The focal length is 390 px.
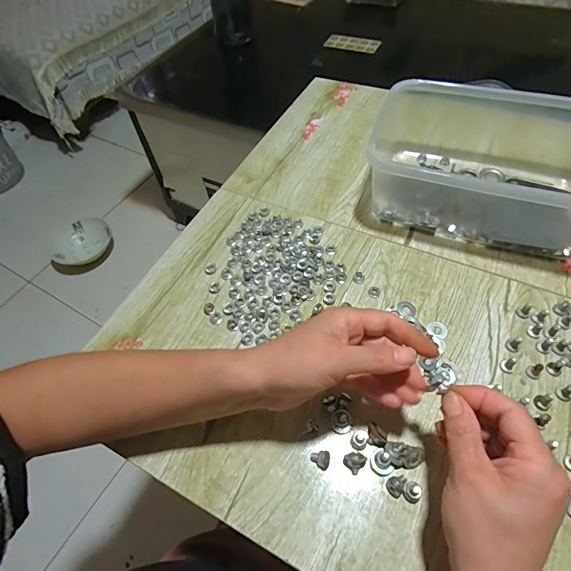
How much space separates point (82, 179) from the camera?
1336mm

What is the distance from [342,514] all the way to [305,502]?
2.7 centimetres

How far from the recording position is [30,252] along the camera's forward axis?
1215 mm

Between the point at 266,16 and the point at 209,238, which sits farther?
the point at 266,16

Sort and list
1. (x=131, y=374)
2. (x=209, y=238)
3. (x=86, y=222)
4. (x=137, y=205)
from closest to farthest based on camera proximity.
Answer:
(x=131, y=374) < (x=209, y=238) < (x=86, y=222) < (x=137, y=205)

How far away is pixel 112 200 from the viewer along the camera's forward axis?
1.187m

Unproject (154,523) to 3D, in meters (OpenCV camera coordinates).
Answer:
(-0.241, 0.437, 0.738)

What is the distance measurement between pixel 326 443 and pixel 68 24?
1.420 metres

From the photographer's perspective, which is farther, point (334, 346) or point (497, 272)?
point (497, 272)

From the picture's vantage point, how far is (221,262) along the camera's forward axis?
0.421 metres

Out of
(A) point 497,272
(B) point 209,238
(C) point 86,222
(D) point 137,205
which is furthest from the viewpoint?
(D) point 137,205

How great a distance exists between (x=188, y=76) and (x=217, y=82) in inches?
2.89

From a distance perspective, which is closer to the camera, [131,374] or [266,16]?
[131,374]

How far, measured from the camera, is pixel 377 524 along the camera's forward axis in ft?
0.934

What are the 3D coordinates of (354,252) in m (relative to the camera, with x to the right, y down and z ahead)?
(0.075, -0.037, 0.421)

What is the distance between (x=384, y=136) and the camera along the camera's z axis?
1.665 ft

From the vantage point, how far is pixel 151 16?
133.3 centimetres

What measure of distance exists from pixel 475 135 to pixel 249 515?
51.8 centimetres

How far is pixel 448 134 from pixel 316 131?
18.0 cm

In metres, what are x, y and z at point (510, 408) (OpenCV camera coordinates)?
(0.139, 0.075, 0.243)

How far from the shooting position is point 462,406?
0.257 meters

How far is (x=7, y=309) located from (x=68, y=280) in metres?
0.159

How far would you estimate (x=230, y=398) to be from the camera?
26.9cm
